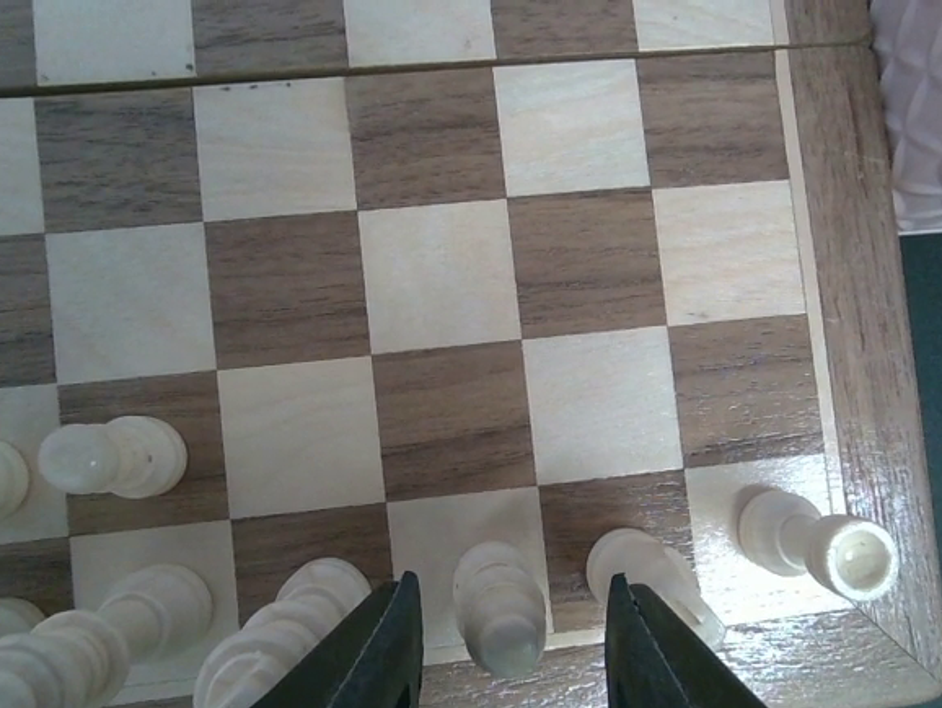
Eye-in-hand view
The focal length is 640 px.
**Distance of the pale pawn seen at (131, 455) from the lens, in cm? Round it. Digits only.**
11

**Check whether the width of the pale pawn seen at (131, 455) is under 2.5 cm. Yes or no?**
Yes.

